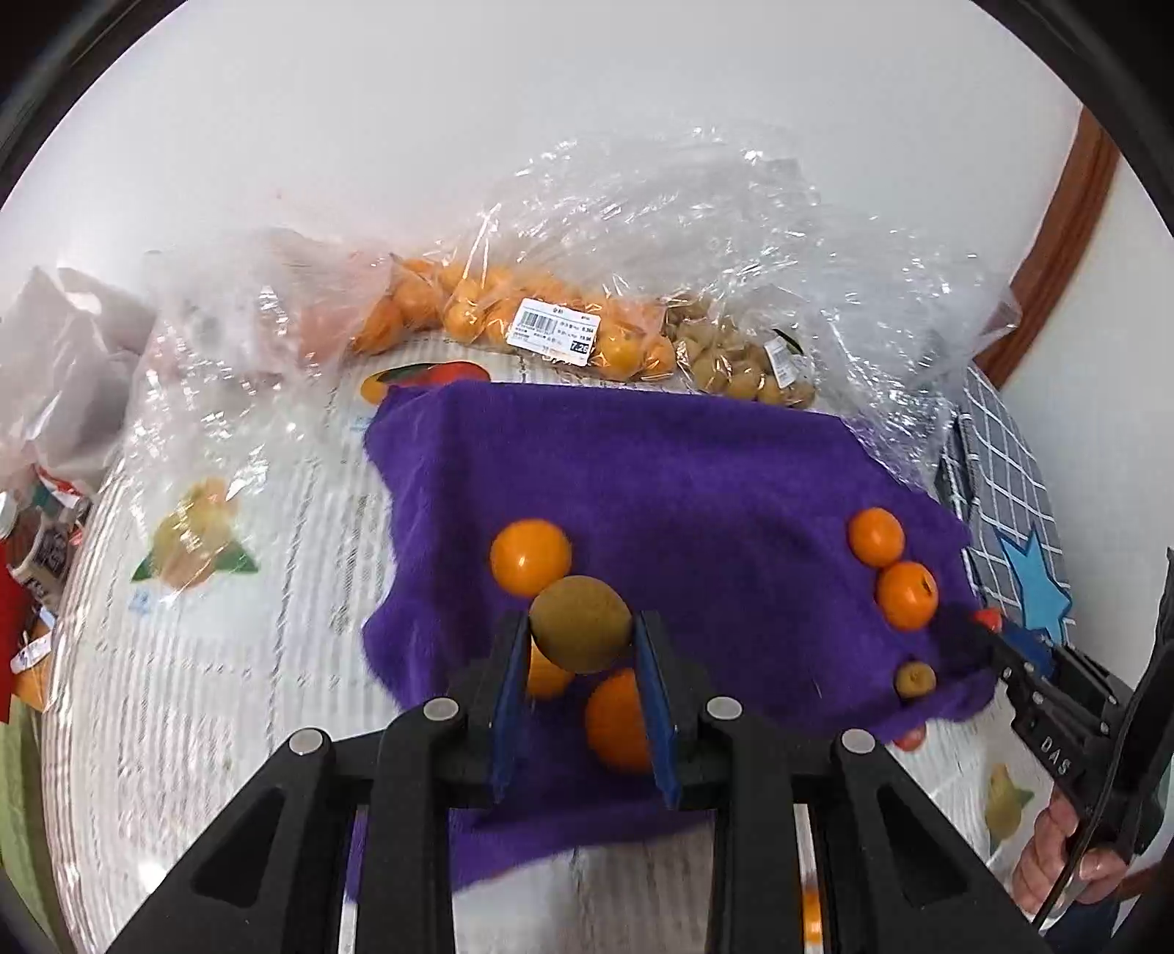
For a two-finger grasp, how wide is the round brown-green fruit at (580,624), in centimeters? 2.6 centimeters
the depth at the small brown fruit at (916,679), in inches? 7.4 inches
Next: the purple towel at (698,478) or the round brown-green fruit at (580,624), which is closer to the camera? the round brown-green fruit
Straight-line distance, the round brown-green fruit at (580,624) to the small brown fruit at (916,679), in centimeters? 21.2 centimeters
